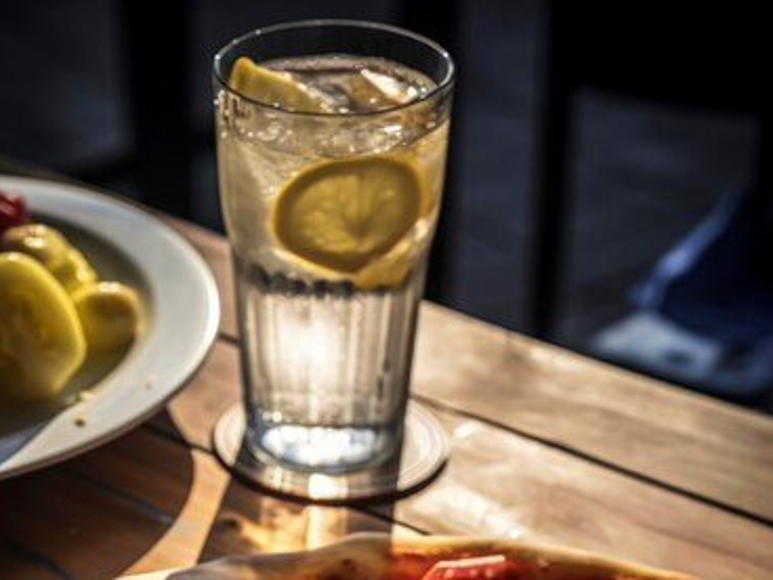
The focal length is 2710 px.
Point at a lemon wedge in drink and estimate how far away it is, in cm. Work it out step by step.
Pixel: (347, 211)
Endpoints: (276, 234), (421, 188)
Size in the image = sqrt((421 - 276)^2 + (234 - 188)^2) = 152 px
Real size ≈ 4.8 cm
Depth = focal length * real size / size in the image = 2710 * 4.8 / 152 = 85.6 cm
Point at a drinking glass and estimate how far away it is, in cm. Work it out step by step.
Pixel: (328, 244)
Endpoints: (320, 496), (337, 22)
Size in the image = sqrt((337 - 320)^2 + (496 - 22)^2) = 474 px
Real size ≈ 15.6 cm
Depth = focal length * real size / size in the image = 2710 * 15.6 / 474 = 89.2 cm
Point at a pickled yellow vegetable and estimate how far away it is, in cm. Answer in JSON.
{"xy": [19, 326], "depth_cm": 91.7}
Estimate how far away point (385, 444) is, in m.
0.938
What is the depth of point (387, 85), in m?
0.888
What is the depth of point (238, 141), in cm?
86.7
